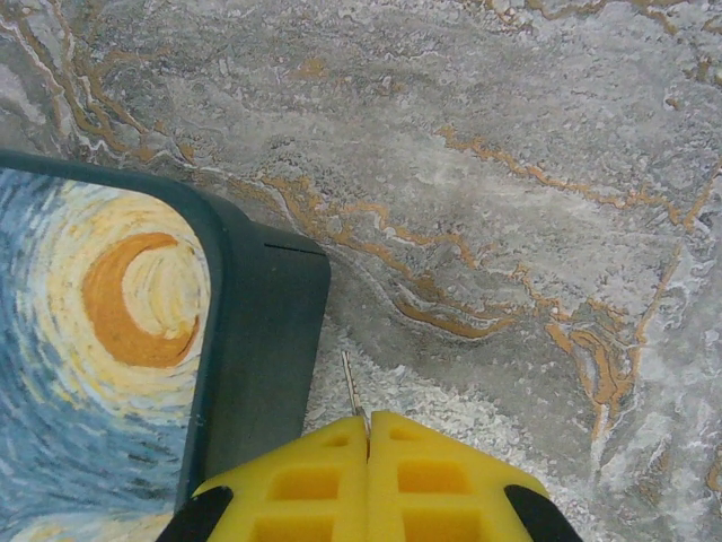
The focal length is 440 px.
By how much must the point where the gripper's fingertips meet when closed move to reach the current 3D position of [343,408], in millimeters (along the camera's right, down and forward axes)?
(-7, 7, 42)

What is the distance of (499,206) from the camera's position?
0.129 metres

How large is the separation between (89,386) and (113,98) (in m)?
0.121

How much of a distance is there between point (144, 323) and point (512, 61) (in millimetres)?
121

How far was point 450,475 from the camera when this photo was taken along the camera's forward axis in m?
0.071

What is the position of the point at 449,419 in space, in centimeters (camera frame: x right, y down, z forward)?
(2.6, 4.4, 13.1)

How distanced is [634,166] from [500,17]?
58 mm

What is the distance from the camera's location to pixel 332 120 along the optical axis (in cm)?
13.6

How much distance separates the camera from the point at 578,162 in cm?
12.6

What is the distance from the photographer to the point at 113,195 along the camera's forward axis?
0.063 meters

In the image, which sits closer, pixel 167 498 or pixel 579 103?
pixel 167 498

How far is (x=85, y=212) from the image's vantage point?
0.063 m

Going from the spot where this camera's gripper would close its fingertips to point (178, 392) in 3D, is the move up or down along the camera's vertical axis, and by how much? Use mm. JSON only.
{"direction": "up", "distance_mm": 18}

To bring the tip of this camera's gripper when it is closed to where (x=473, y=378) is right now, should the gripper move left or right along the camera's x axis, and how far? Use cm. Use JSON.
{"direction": "right", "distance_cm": 3.2}

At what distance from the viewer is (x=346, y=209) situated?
136 millimetres

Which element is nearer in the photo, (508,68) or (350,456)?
(350,456)

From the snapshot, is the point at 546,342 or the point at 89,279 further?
the point at 546,342

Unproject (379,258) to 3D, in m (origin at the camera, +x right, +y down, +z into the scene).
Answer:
(0.005, -0.004, 0.134)

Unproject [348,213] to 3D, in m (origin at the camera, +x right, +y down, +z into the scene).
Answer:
(-0.004, -0.018, 0.136)

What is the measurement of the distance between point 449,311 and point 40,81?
0.159 meters

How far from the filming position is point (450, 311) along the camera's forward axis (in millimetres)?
131

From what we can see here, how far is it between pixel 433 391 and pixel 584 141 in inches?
3.34

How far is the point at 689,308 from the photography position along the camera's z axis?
0.398ft

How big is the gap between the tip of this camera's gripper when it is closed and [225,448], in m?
0.034
